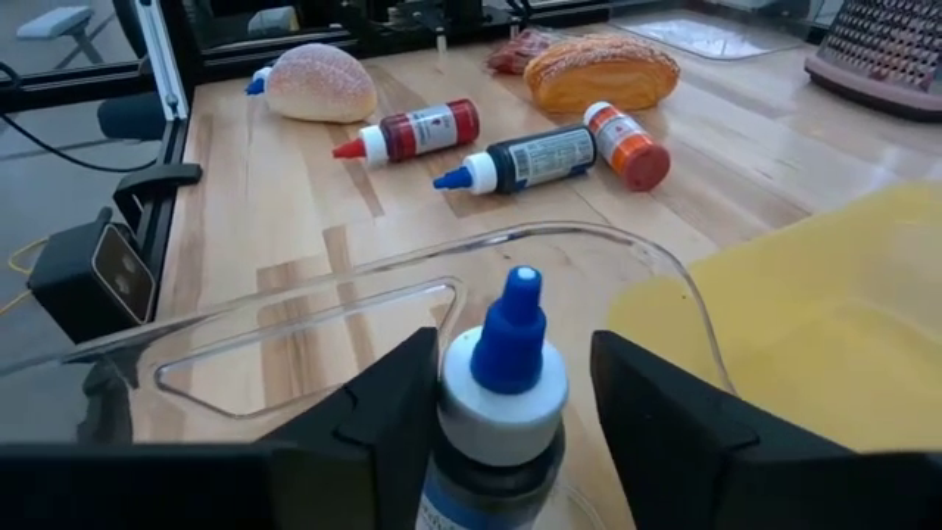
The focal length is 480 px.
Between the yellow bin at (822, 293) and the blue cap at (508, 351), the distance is 0.230 m.
